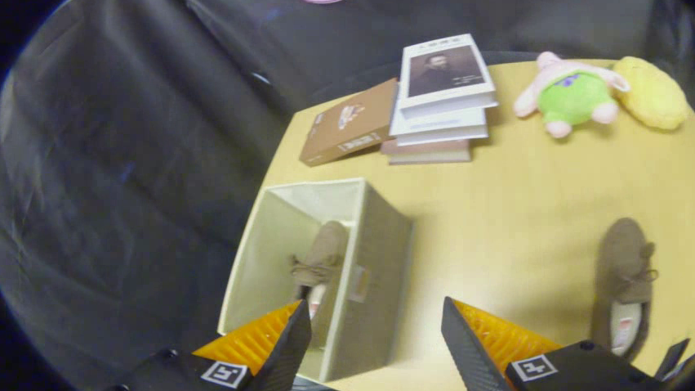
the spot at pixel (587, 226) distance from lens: 10.6 inches
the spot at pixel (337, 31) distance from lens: 28.4 inches
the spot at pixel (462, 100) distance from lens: 15.6 inches
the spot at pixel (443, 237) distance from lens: 15.7 inches
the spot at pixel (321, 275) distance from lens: 15.3 inches
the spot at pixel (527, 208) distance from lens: 13.5 inches
